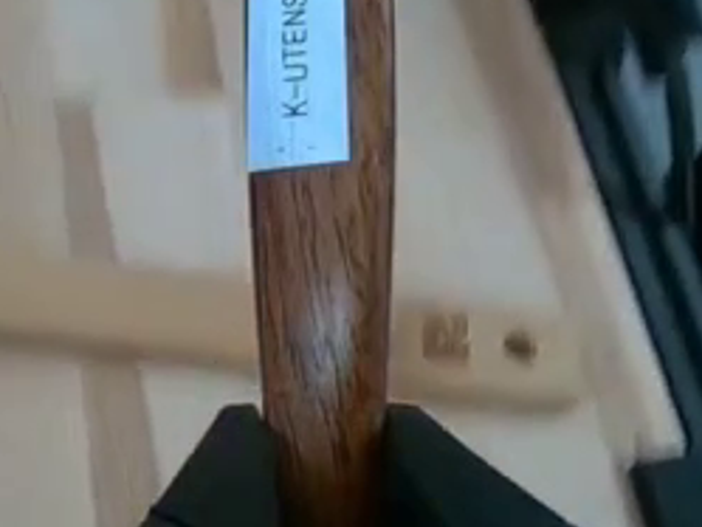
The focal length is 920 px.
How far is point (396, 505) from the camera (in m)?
0.09
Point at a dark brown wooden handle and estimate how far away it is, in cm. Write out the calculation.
Pixel: (322, 209)
Endpoints: (263, 379), (384, 379)
Size in the image = 384 − 263 = 121 px
Physical size ≈ 1.3 cm
Depth = focal length × physical size / size in the image = 920 × 1.3 / 121 = 9.9 cm
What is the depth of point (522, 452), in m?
0.21
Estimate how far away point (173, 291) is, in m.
0.21
